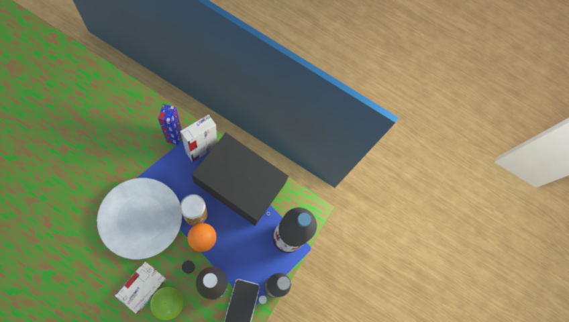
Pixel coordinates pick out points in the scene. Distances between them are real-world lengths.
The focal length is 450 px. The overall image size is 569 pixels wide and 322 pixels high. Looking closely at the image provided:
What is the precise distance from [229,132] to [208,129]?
84.0 cm

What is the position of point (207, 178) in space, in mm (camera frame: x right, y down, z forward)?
(-217, 50, 1257)

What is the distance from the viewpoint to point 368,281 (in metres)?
1.92

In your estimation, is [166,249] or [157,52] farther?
[157,52]

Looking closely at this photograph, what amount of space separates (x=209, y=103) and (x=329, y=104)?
763mm

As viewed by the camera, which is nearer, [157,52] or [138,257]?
[138,257]

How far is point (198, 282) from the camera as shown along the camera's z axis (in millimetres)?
1062

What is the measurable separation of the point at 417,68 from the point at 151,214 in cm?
156.6

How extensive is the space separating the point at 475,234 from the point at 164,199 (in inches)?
56.65

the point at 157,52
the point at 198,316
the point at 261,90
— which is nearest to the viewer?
the point at 198,316

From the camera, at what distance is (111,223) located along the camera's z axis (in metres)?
1.27

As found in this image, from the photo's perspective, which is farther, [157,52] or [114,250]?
[157,52]

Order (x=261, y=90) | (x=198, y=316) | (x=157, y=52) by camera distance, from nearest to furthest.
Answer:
(x=198, y=316) < (x=261, y=90) < (x=157, y=52)

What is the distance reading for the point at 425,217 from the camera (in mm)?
2037

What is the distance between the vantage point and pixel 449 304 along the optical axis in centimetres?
193.1

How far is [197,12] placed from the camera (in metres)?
1.40

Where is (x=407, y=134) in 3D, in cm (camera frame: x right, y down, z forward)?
(59.0, -12.7, 215.3)

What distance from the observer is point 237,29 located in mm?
1352

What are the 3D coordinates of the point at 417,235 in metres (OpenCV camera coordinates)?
(0.591, 0.334, 2.007)

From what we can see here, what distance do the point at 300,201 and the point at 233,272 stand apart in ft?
0.94

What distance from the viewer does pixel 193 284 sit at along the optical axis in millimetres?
1258

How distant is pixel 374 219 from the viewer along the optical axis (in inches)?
78.99

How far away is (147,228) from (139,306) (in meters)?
0.21
